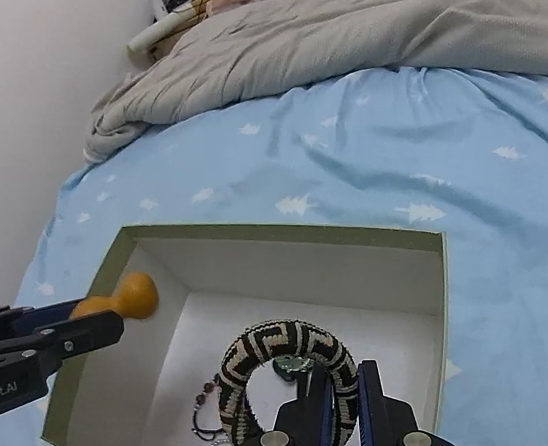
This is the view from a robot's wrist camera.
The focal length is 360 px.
How far away from the viewer does the surface at (539, 399) sit, in cm? Round it.
17
Can the camera see the grey blanket right now?
yes
Would the surface at (186, 47) be farther from the viewpoint than the surface at (521, 24)?
yes
